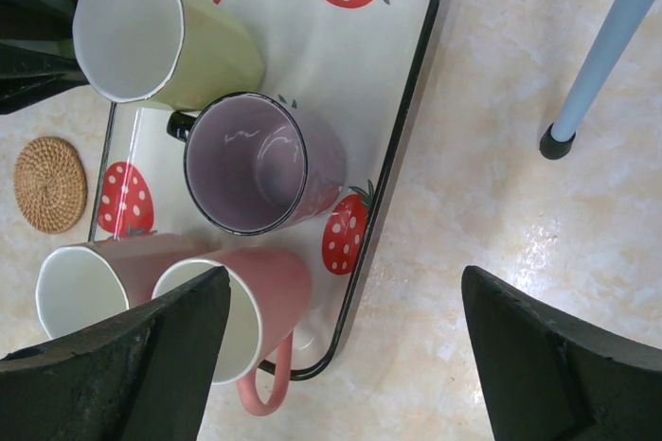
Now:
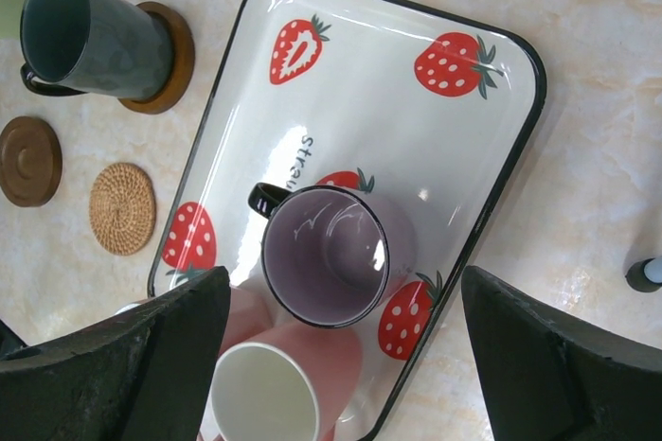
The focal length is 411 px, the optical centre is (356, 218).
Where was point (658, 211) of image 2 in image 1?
[559, 82]
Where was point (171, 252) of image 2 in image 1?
[107, 217]
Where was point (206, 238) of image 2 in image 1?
[141, 196]
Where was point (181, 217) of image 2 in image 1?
[111, 179]
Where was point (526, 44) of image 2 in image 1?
out of view
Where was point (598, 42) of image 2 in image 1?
out of view
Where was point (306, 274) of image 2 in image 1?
[237, 198]
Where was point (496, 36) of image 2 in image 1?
out of view
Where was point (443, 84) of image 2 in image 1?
out of view
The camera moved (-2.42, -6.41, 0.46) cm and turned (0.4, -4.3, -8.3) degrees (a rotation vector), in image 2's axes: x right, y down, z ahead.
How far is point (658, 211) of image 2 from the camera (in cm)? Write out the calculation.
Match in image 1: (559, 82)
Lens distortion: small
With the camera's turn undone = (559, 82) rotated by (-0.4, 4.3, 8.3) degrees = (617, 114)
Parallax in y = 114 - 211 = -97 px
Pixels from centre = 114 - 218 = -104 px
Depth = (focal length * move down - pixels from centre * move ahead) / parallax = (411 * (-6.41) - (-104) * 0.46) / (-97) = (-2634.51 - (-47.84)) / (-97) = -2586.67 / (-97) = 26.7 cm
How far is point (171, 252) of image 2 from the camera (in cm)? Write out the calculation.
Match in image 1: (107, 217)
Lens distortion: small
With the camera's turn undone = (107, 217) rotated by (-0.4, 4.3, 8.3) degrees = (150, 188)
Parallax in y = 188 - 252 = -64 px
Pixels from centre = 188 - 218 = -30 px
Depth = (focal length * move down - pixels from centre * move ahead) / parallax = (411 * (-6.41) - (-30) * 0.46) / (-64) = (-2634.51 - (-13.8)) / (-64) = -2620.71 / (-64) = 40.9 cm
